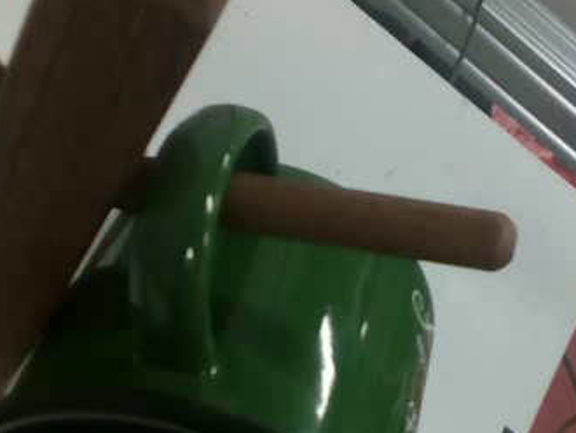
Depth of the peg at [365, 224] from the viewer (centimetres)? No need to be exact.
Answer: Around 16 centimetres.
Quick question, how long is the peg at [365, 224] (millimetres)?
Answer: 46 millimetres, roughly.
